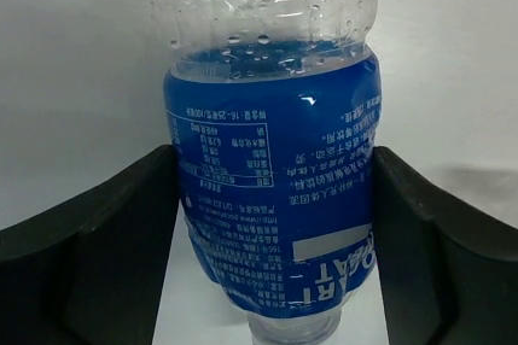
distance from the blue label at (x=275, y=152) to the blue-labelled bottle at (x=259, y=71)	2.0 cm
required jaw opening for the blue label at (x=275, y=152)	5.1 cm
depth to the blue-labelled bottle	11.4 cm
